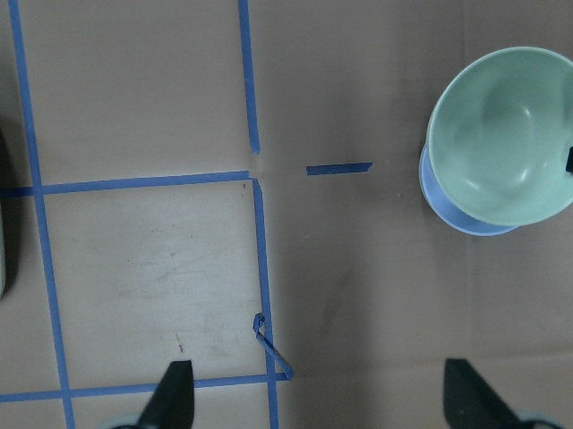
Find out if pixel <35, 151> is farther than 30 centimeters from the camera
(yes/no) Yes.
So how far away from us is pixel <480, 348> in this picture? 48.7 centimeters.
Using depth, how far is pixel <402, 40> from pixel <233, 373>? 41.5 centimeters.
